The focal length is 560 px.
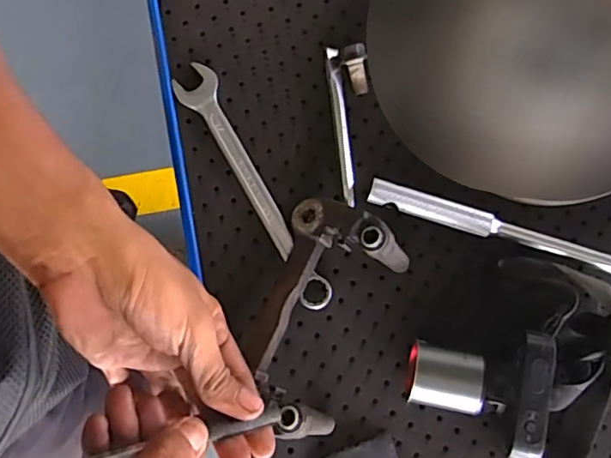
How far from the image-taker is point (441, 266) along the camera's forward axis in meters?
0.43

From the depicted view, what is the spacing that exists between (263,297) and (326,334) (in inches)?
2.19

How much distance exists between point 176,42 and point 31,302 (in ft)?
0.73

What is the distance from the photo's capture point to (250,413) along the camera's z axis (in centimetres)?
32.0

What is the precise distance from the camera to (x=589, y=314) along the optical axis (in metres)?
0.44

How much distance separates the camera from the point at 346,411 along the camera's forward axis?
1.378 feet

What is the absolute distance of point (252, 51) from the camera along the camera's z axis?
442 millimetres

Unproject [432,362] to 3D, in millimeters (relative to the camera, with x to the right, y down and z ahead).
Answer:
(89, 94, 395)

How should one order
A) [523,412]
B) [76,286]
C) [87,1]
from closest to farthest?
[76,286] → [523,412] → [87,1]

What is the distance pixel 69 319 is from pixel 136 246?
5.3 cm

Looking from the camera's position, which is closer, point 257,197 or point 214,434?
point 214,434

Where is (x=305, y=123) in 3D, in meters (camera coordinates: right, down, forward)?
(0.000, -0.083, 0.440)

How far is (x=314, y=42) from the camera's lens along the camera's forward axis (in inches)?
17.66

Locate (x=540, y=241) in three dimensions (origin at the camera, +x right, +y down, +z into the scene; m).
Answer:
(0.182, 0.010, 0.436)

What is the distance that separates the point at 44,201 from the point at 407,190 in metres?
0.25

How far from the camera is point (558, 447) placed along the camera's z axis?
427 mm

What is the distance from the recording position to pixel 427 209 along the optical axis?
1.406ft

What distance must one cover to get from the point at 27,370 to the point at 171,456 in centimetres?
16.9

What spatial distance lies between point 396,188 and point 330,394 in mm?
163

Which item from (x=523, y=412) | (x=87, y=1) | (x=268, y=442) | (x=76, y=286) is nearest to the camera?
(x=76, y=286)

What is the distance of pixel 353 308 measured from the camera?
0.43m

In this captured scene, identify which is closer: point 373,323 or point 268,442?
point 268,442
